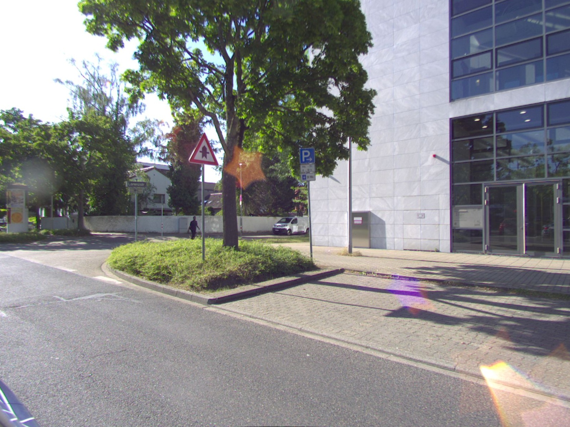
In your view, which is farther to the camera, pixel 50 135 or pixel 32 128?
pixel 32 128

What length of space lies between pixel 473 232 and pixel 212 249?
1011cm

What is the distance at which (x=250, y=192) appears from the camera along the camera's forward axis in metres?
40.4

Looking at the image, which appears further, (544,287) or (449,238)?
(449,238)

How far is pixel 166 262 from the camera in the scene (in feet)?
27.8

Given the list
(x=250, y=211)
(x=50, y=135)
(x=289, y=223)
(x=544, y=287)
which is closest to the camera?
(x=544, y=287)

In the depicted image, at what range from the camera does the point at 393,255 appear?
1304 centimetres

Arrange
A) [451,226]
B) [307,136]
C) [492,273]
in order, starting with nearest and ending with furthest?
[492,273]
[307,136]
[451,226]

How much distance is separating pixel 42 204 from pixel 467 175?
39142 millimetres

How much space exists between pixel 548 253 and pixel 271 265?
983 centimetres

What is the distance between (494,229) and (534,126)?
3747 millimetres

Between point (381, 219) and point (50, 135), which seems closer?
point (381, 219)

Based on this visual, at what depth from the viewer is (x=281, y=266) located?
29.0 feet

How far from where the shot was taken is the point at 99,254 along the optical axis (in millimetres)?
15256

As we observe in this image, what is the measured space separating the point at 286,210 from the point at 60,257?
34066 mm

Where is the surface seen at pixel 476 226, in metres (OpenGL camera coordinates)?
(7.25, -0.50, -13.57)

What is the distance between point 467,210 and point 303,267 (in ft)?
26.3

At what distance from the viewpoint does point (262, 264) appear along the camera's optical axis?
28.1ft

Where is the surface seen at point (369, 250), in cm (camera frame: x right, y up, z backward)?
(372, -158, -1570)

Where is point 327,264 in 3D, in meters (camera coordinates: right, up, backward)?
(1.23, -1.45, -10.27)

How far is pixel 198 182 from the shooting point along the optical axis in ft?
115

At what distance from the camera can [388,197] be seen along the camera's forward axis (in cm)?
1582

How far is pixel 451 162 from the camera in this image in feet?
46.5
